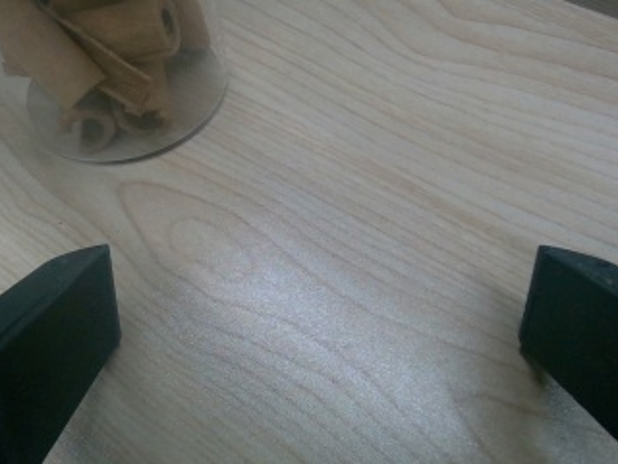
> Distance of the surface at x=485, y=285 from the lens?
10.4 centimetres
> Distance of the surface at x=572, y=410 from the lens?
9.2 centimetres
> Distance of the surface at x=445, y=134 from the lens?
12.5 centimetres
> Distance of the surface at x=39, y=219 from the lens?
10.6 centimetres
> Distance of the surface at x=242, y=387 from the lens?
9.0 centimetres
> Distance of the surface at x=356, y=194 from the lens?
11.4 centimetres
